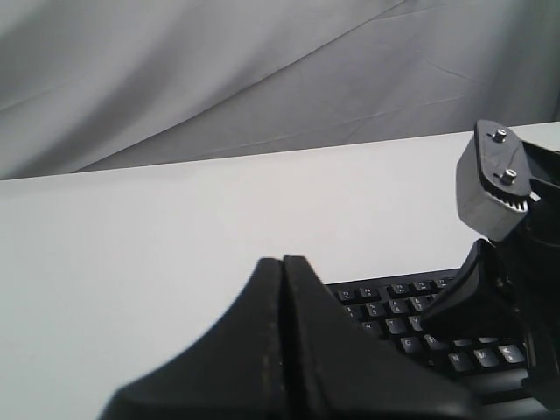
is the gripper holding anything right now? No, nothing is visibly held between its fingers.
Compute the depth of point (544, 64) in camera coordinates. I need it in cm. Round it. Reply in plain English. Approximately 103 centimetres.
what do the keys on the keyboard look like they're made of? Black plastic
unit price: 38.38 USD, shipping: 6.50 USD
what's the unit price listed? The unit price is 38.38 USD.
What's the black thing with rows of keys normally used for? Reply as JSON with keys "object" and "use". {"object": "keyboard", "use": "typing text and commands into a computer"}
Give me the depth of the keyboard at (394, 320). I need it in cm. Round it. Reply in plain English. The keyboard at (394, 320) sits about 33 centimetres away.
